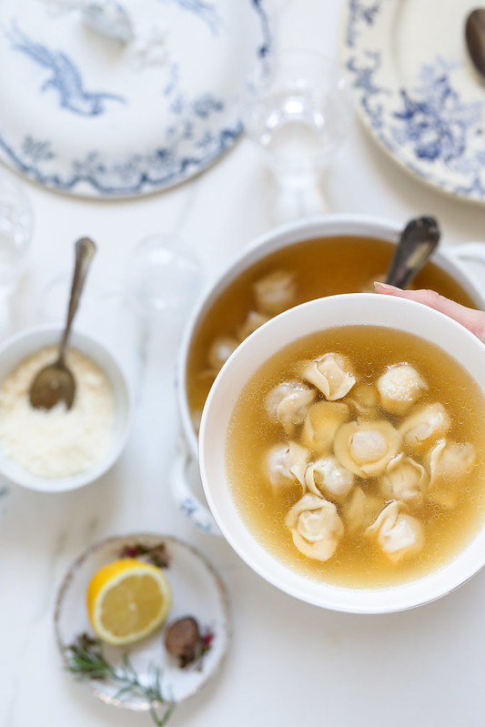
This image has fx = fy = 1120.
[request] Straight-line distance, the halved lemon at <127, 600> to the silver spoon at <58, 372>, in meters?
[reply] 0.17 meters
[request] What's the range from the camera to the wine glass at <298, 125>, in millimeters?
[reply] 878 millimeters
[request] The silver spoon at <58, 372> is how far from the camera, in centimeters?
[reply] 82 centimeters
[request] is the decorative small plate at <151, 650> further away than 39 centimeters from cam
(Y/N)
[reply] Y
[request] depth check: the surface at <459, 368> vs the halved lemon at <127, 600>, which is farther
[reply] The halved lemon at <127, 600>
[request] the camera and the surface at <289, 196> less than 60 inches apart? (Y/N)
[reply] Y
